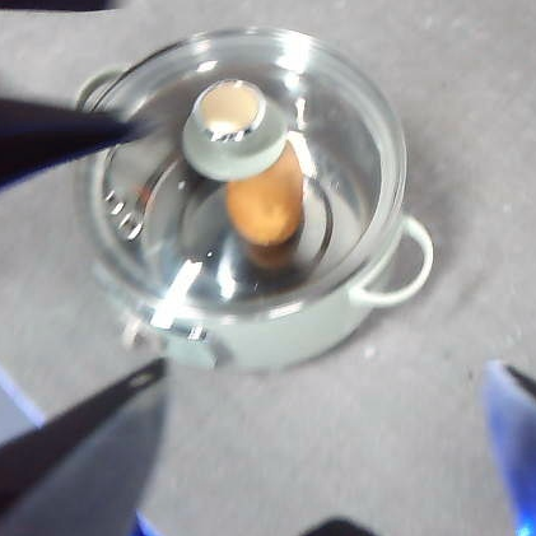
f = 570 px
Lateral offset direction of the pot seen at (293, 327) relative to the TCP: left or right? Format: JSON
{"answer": "left"}
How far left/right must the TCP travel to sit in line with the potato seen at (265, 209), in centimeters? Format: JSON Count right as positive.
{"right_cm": -4.9}
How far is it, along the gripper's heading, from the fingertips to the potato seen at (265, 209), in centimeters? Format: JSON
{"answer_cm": 31.2}
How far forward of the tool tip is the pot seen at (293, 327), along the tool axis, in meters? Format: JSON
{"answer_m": 0.237}
